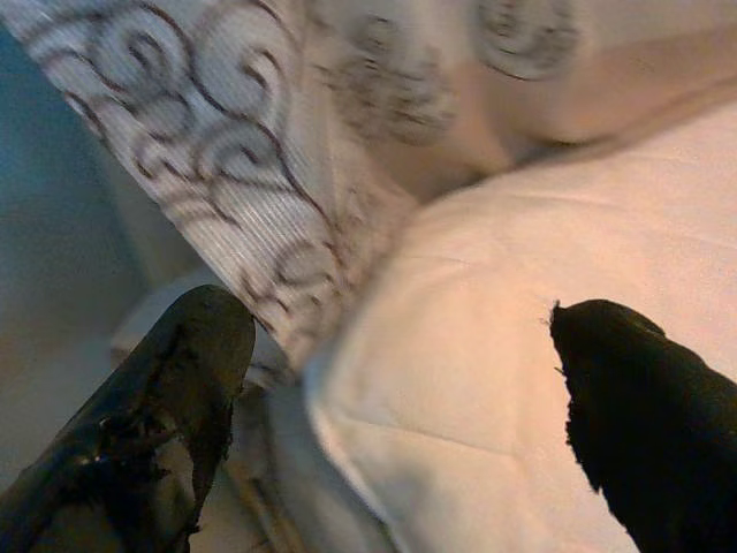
(1) camera to the pillow at x=266, y=186 distance pls
(in centimetres)
Solution: 20.6
(2) Compared to the spot at x=183, y=189, how much farther from the lens is the spot at x=458, y=350 in centimetres?
Solution: 9.6
(3) I need the actual distance from the pillow at x=266, y=186 to the cream mattress at x=484, y=347, not the on-screen one. (in centimetres)
Solution: 16.4
(4) So which is further, the cream mattress at x=484, y=347 or the spot at x=337, y=20?
Solution: cream mattress at x=484, y=347
(5) Please determine how far apart the spot at x=350, y=93 and the spot at x=337, y=20 are. (in centimetres)
Solution: 3.9
(6) Which sits further from the lens, the spot at x=640, y=355 or the spot at x=350, y=93?
Solution: spot at x=350, y=93
(7) How far does the camera sit from the spot at x=227, y=99 in centimetres?
Solution: 18.5
(8) Give me the depth of the spot at x=525, y=502. (in centimetres)
Solution: 24.5
